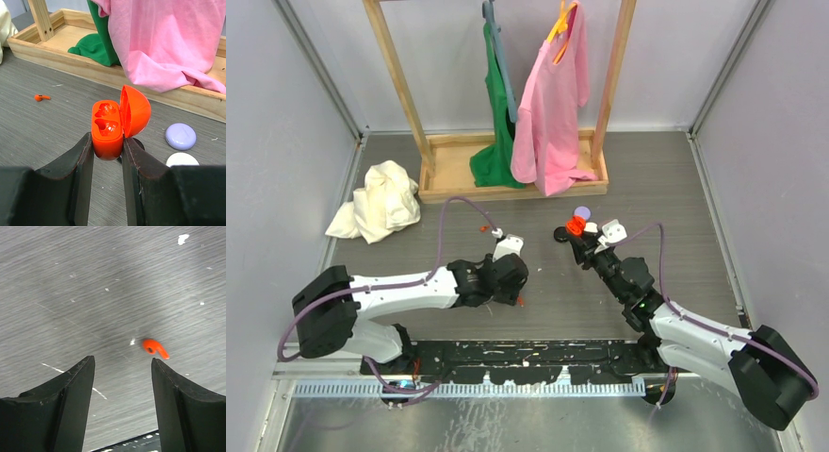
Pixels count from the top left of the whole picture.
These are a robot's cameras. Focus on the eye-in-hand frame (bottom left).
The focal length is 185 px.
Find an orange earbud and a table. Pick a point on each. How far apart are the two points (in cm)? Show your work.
Orange earbud: at (154, 347), depth ≈ 18.9 cm
Table: at (45, 282), depth ≈ 17.0 cm
Gap across the image ≈ 12.1 cm
Depth gap = 18.9 − 17.0 = 1.9 cm
Distance = √(gap across the image² + depth gap²) = √(12.1² + 1.9²) = 12.2 cm
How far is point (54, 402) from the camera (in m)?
0.064
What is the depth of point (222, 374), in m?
0.205
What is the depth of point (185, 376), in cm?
20.4
